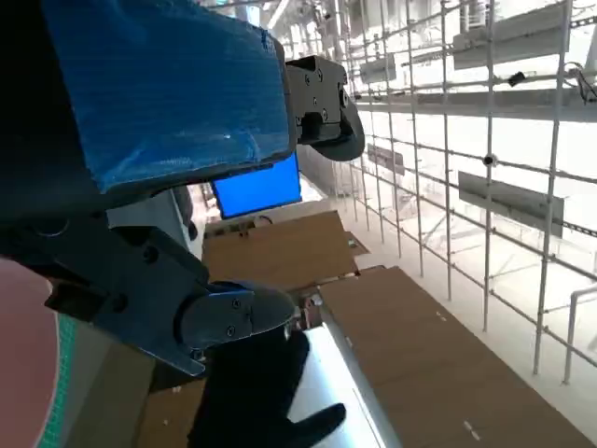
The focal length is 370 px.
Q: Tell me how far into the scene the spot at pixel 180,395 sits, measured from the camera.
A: Maybe 274.6 cm.
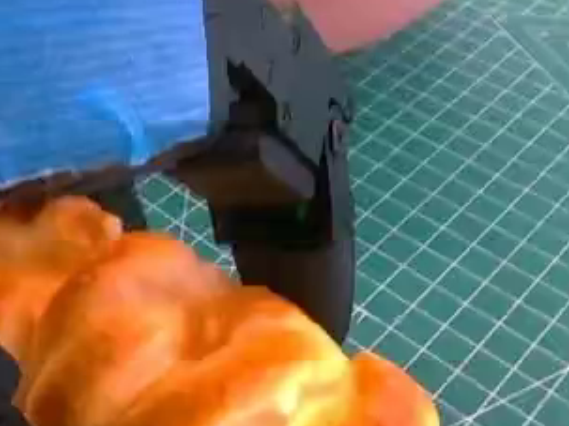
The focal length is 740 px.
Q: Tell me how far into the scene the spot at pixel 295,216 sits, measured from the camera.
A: Maybe 12.7 cm.
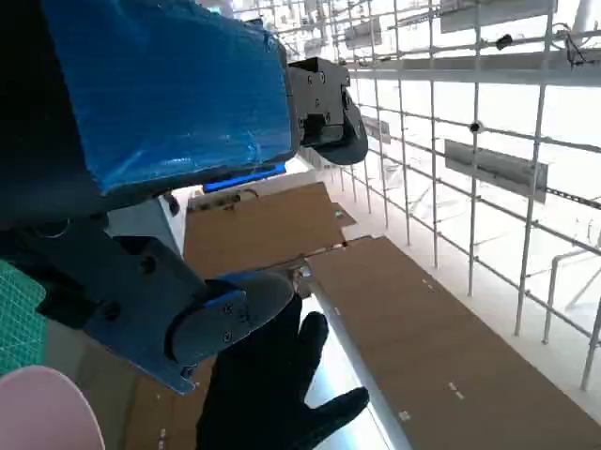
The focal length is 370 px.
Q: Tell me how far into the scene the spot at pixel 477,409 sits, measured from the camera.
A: Maybe 190.4 cm.
